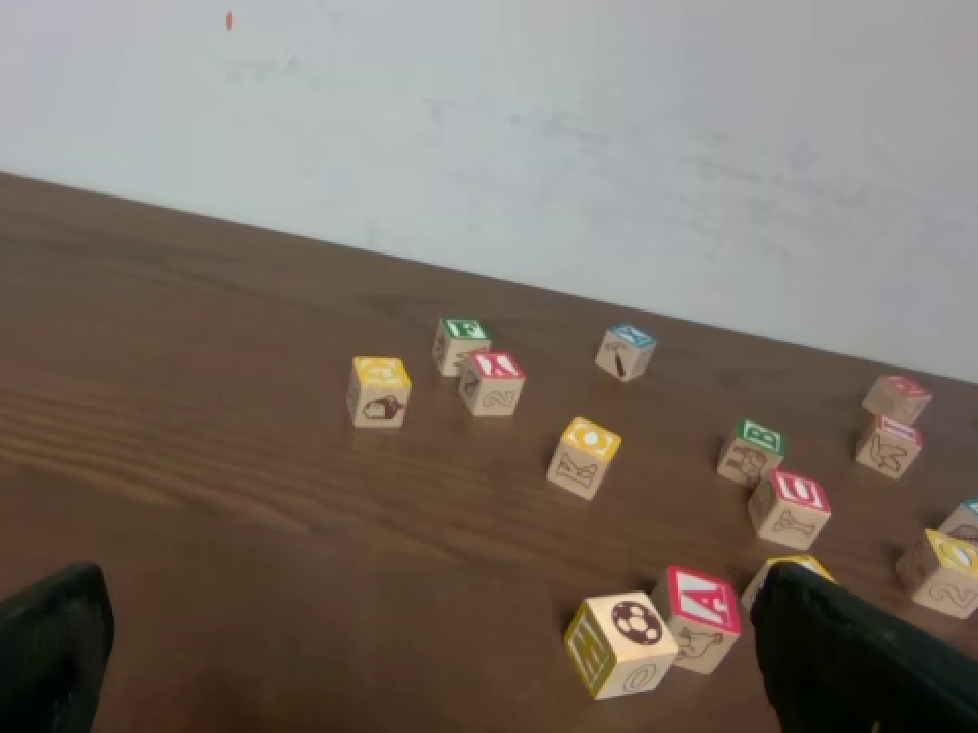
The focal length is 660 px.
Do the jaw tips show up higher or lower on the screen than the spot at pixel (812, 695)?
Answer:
In the photo, the jaw tips appear higher than the spot at pixel (812, 695).
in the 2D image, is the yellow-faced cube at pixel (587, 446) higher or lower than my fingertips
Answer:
The yellow-faced cube at pixel (587, 446) is higher in the 2D image.
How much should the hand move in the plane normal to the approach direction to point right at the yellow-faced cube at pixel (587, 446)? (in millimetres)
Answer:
The in-plane displacement from the gripper axis to the yellow-faced cube at pixel (587, 446) amounts to 90 millimetres right and 130 millimetres down.
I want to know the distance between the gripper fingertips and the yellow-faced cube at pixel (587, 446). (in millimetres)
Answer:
About 288 millimetres from the yellow-faced cube at pixel (587, 446).
